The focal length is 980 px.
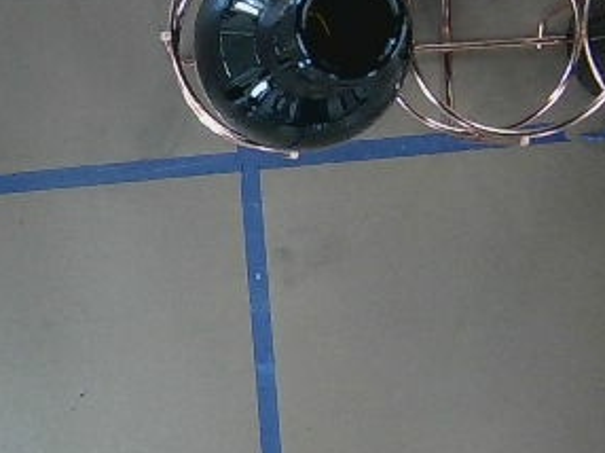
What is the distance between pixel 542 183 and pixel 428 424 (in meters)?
0.131

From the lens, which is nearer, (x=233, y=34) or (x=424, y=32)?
(x=233, y=34)

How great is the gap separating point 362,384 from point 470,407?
0.055 meters

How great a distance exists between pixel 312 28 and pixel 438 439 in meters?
0.322

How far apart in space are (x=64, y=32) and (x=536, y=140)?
23.4 cm

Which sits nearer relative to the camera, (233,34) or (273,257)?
(233,34)

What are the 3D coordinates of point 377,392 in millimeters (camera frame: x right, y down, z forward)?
(37, 83, 494)

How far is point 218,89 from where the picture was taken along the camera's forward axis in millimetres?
317

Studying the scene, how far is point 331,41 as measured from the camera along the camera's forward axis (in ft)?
0.733

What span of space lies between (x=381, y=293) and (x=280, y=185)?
73 millimetres

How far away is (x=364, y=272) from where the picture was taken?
1.599 feet

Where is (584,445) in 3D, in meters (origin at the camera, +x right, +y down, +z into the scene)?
(0.139, 0.109, 0.506)

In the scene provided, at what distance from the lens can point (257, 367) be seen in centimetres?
48.8

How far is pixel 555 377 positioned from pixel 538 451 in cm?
3.8

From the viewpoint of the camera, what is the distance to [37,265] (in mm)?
473

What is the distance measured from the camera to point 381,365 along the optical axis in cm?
49.3

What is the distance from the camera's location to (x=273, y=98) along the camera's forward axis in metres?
0.308

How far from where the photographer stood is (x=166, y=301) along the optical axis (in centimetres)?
48.1

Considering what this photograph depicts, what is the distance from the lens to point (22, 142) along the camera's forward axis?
46.7cm

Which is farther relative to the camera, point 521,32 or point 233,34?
point 521,32

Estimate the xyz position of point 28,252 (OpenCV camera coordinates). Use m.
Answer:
(-0.135, 0.013, 0.472)
